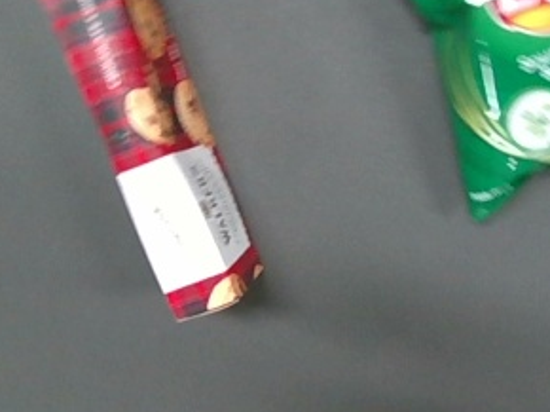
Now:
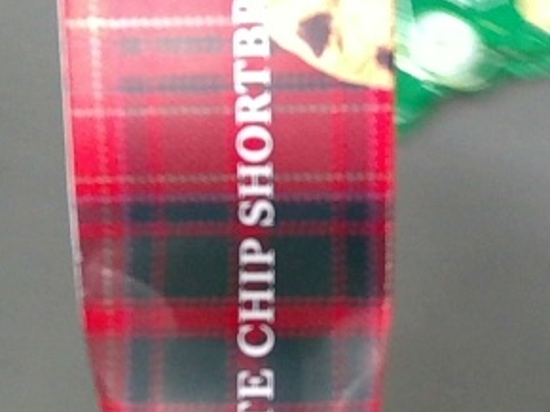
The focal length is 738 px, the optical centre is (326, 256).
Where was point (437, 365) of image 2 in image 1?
out of view
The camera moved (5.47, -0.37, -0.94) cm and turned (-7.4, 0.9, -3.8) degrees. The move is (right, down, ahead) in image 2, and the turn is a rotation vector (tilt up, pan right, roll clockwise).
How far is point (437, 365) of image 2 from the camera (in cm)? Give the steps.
In image 1: out of view, so can't triangulate
Depth by eye ~ 55.3 cm
